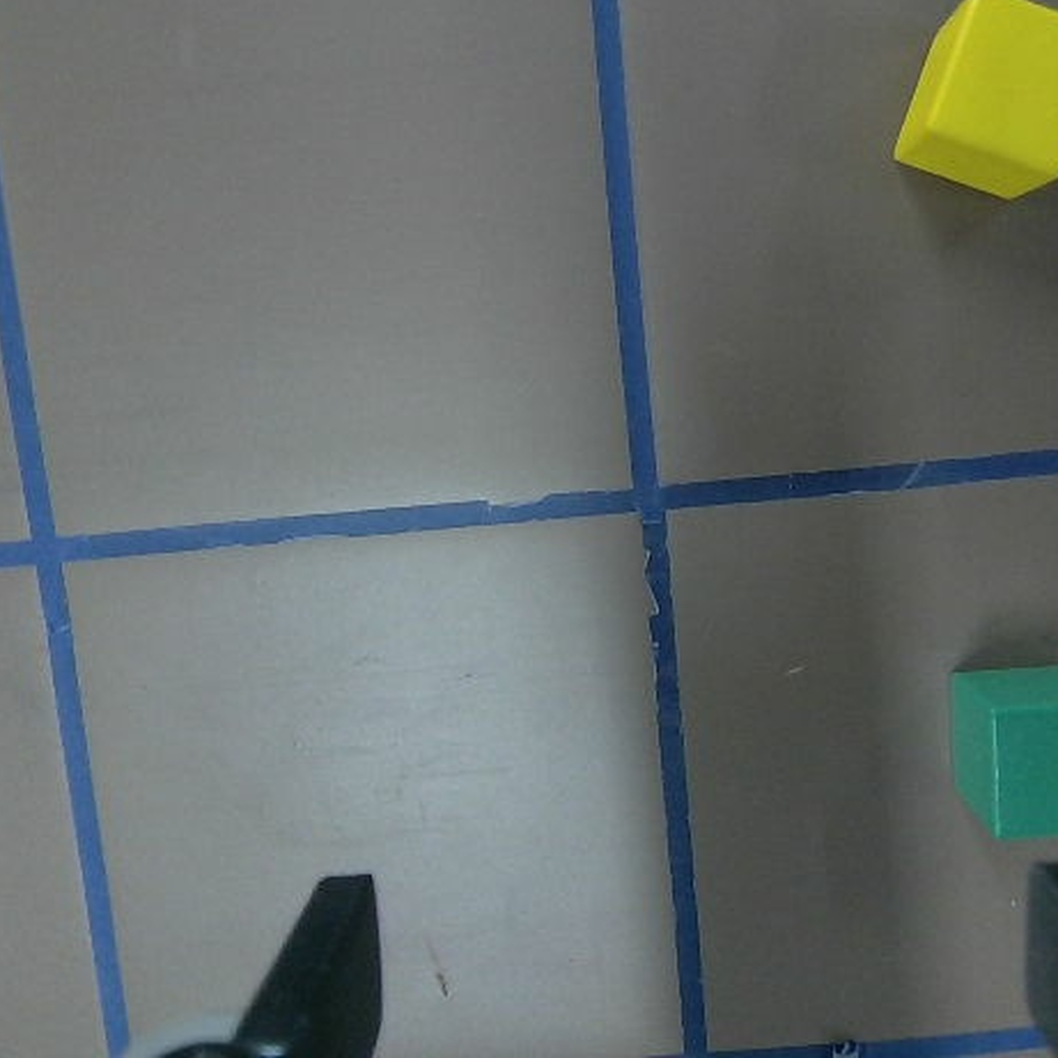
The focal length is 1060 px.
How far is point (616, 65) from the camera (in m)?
0.40
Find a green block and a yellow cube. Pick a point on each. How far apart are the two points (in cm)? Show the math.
Green block: pixel (1043, 747), depth ≈ 37.3 cm
Yellow cube: pixel (1010, 72), depth ≈ 34.7 cm
Difference across the image ≈ 22.7 cm
Depth difference = 37.3 - 34.7 = 2.6 cm
Straight-line distance = √(difference across the image² + depth difference²) = √(22.7² + 2.6²) = 22.8 cm
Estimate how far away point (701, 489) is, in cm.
41.4
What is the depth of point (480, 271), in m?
0.41
